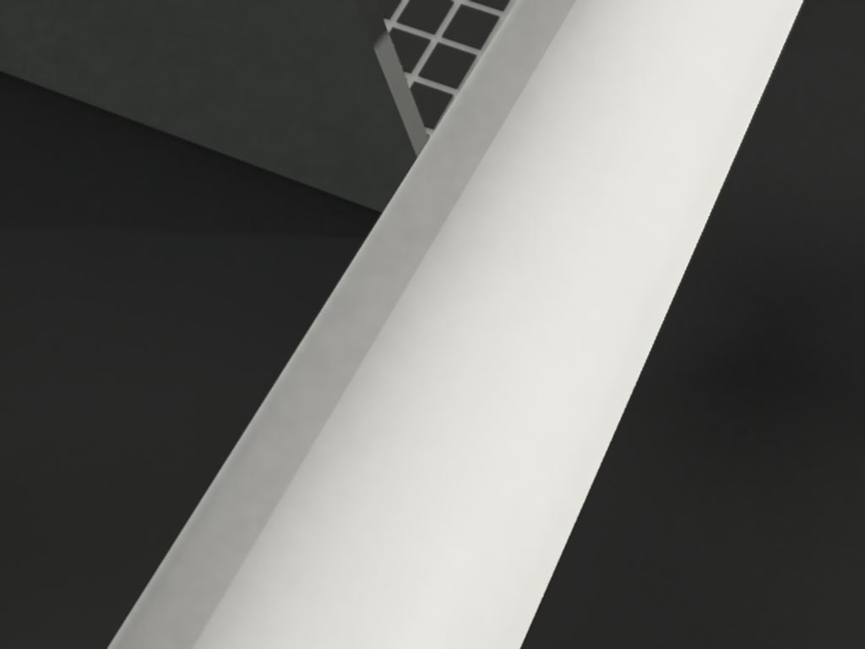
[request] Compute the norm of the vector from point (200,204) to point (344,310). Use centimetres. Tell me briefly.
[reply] About 37.2cm apart.
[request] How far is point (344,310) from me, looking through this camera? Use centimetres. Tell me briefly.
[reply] Close to 31.4cm.
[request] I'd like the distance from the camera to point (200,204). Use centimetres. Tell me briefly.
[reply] The camera is 67.7cm from point (200,204).
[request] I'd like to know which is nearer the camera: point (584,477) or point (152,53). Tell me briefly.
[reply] That would be point (584,477).
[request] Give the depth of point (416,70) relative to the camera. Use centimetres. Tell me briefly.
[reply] Close to 67.8cm.
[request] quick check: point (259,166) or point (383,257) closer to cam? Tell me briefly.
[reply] It's point (383,257).
